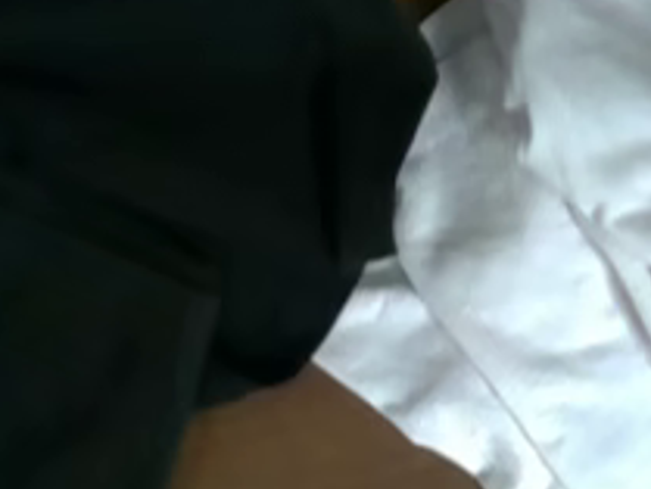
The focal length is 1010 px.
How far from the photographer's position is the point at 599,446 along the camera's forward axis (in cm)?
33.4

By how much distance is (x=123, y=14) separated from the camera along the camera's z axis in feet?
1.121

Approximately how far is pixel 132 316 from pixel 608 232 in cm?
16.1

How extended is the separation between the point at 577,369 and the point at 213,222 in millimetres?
131

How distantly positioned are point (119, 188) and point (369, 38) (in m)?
0.096

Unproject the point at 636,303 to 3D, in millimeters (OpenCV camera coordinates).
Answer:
(101, 20, 324)

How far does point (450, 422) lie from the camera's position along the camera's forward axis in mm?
344

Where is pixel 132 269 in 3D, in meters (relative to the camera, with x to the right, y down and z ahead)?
(-0.064, 0.009, 0.343)

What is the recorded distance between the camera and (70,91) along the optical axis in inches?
13.69

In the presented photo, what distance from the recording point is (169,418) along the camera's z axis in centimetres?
34.9

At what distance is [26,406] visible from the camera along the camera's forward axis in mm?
353

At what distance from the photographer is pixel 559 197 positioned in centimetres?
32.7

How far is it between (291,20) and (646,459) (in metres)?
0.186

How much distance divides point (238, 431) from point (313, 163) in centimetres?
9.9

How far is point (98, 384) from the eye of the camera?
35.1cm

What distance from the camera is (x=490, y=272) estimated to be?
1.094 ft

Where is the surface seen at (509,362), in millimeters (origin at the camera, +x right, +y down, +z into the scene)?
(62, 40, 336)

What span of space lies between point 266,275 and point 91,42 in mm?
95
